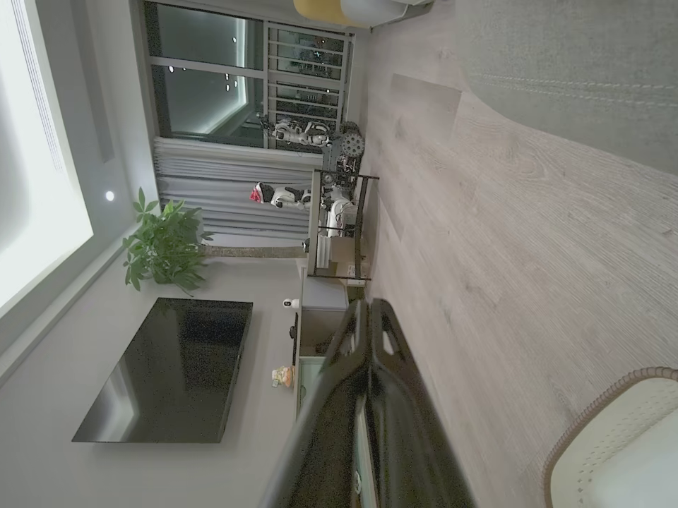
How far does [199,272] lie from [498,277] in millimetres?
2943

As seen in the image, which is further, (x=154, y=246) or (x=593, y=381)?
(x=154, y=246)

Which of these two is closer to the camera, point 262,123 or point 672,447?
point 672,447

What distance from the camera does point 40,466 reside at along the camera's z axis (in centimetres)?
186.6

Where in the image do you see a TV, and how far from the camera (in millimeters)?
(170, 370), 2291 millimeters

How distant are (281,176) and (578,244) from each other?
11.966 feet

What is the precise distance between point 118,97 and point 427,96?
348.5 centimetres

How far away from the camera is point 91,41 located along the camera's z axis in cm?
342.8

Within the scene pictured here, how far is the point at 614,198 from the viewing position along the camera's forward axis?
54.8 centimetres

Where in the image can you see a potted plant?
[163, 243]

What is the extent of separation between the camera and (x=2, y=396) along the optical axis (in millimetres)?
2222

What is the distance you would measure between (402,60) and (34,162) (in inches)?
121.92

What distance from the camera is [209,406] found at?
82.16 inches

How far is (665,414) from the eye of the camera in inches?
14.72

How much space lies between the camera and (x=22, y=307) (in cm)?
276.0

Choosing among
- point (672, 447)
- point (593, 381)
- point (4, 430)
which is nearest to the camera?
point (672, 447)

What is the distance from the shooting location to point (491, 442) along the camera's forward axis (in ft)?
2.92

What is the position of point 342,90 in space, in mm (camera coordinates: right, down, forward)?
(48, -1782, 3860)

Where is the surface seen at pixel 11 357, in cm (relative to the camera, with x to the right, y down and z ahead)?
(-220.1, 69.7, 247.9)
